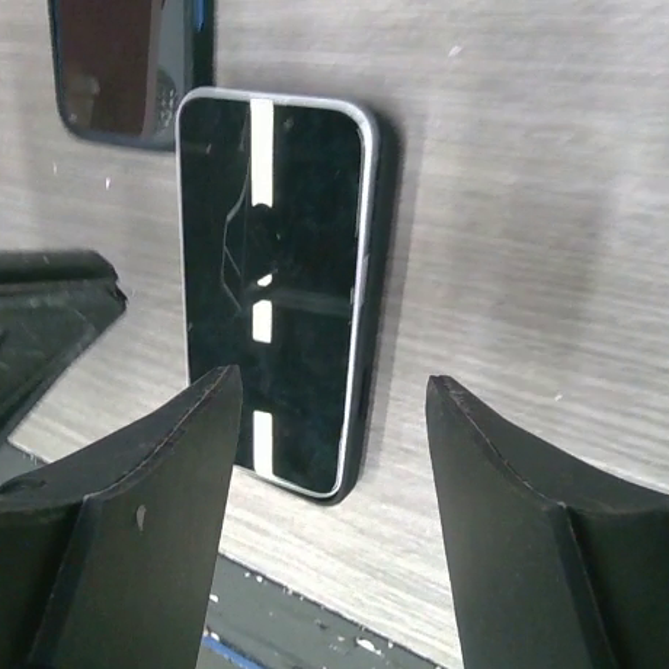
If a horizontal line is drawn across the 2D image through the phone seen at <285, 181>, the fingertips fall below it.
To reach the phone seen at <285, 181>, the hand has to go left.
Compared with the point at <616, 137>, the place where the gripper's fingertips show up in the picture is lower.
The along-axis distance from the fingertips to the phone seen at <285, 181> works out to 7.4 centimetres.
